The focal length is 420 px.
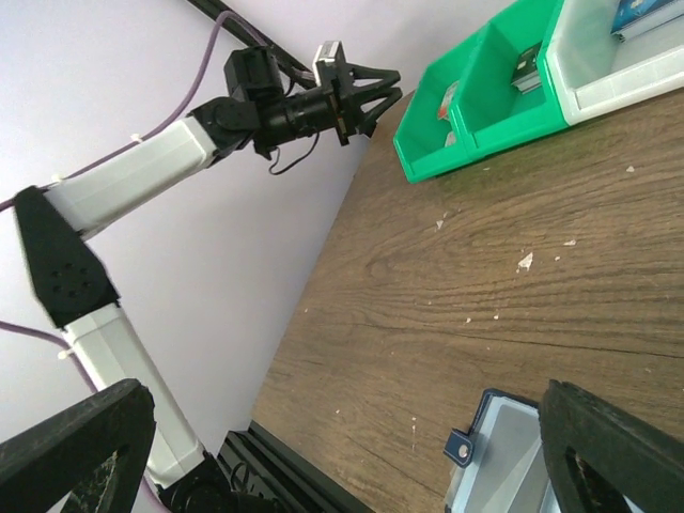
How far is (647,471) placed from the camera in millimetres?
63

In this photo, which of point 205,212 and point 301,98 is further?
point 205,212

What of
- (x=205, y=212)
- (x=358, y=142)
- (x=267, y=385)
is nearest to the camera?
(x=267, y=385)

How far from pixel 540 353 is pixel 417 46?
62.8cm

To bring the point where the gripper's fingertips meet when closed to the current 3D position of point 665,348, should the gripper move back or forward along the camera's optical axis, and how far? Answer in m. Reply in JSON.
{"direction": "forward", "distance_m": 0.162}

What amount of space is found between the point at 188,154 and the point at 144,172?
53mm

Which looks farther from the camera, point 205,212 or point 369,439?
point 205,212

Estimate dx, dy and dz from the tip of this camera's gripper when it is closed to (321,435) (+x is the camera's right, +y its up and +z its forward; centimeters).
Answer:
(-2.5, -19.1, 42.8)

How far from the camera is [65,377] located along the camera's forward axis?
2.149 feet

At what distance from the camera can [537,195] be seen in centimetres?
41.6

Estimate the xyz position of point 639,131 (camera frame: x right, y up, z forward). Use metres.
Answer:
(0.255, 0.106, 0.351)

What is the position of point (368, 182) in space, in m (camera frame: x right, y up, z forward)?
(0.055, 0.144, 0.810)

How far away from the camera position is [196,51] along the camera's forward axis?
0.819 meters

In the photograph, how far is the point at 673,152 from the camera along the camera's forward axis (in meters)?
0.316

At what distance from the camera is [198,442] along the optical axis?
0.440m

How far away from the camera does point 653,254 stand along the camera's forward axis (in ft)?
0.957

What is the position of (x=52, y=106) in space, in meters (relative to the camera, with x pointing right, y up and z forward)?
(-0.477, 0.249, 0.685)

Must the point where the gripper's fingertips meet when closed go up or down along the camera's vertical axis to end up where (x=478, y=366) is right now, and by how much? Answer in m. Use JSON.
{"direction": "down", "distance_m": 0.064}

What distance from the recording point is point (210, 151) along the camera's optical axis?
48.7 cm

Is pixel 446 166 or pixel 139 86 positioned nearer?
pixel 446 166

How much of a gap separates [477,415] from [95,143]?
727 millimetres

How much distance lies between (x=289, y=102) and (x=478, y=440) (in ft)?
1.454

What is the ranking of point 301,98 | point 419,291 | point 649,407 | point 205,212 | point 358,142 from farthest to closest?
point 358,142
point 205,212
point 301,98
point 419,291
point 649,407

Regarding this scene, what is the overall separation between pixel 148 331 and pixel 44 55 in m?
0.493

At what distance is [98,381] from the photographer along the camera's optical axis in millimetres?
400

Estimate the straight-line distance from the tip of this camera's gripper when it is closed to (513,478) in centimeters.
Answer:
25.1

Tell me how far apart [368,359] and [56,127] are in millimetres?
633
